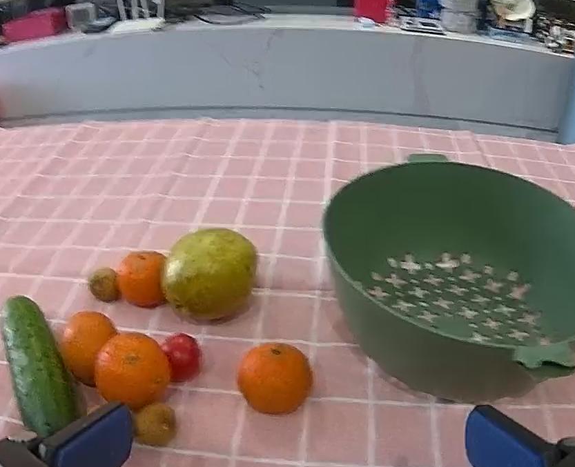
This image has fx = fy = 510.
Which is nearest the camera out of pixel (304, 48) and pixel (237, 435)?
pixel (237, 435)
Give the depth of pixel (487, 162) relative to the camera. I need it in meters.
0.576 metres
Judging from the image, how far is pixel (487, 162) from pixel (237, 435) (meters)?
0.443 metres
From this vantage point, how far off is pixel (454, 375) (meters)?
0.264 metres
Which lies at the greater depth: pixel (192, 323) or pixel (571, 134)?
pixel (571, 134)
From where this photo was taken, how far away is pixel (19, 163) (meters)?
0.603 metres
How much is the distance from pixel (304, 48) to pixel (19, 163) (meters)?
1.275 metres
